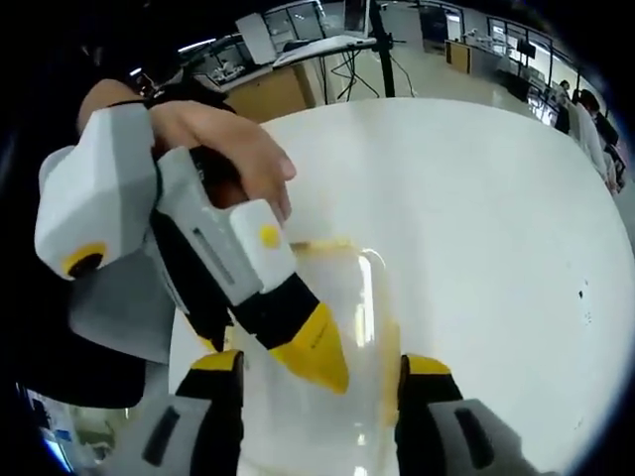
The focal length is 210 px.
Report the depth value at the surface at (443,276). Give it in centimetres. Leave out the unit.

18.2

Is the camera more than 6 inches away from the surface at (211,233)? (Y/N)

N

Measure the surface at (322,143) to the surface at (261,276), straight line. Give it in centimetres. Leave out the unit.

32.6

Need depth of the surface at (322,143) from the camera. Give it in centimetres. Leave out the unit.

32.6

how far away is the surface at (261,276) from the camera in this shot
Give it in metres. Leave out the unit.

0.070

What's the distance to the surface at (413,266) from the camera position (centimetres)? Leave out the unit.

19.5

